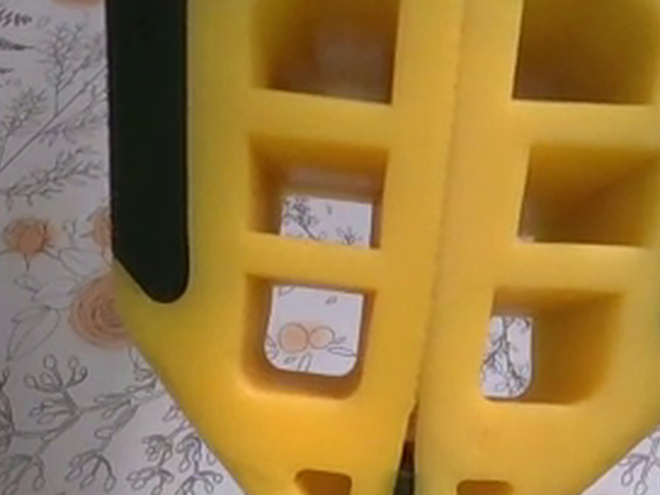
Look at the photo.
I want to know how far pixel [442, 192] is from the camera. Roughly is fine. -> 3 inches
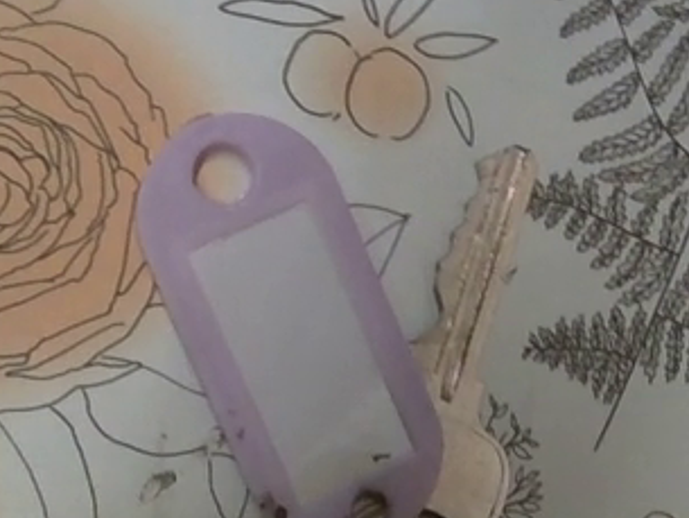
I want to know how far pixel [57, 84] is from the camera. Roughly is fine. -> 4 inches
